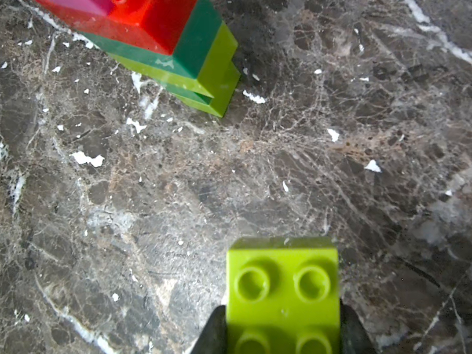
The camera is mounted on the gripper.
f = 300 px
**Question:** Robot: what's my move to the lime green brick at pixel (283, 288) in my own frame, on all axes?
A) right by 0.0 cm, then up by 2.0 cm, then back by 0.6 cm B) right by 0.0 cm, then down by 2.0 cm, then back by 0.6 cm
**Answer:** A

